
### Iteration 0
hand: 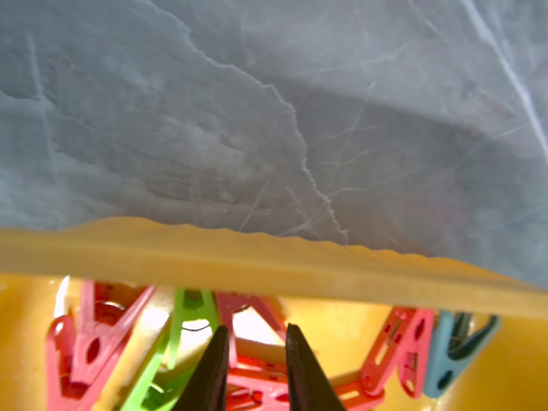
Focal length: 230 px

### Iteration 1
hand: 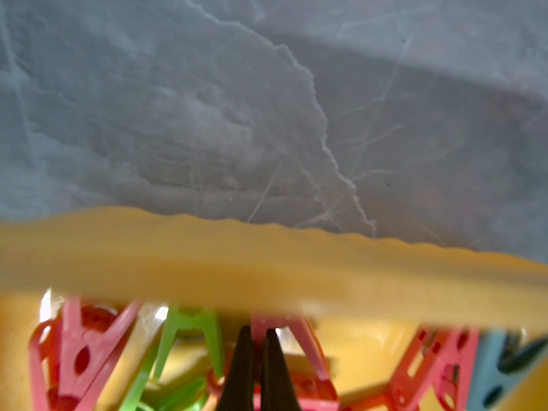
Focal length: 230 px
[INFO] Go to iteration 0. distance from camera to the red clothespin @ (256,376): 4.1 inches
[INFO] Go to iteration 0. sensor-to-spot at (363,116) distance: 4.4 inches
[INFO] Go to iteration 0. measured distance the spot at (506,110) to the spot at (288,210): 5.0 inches
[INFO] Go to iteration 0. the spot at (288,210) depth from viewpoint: 4.4 inches
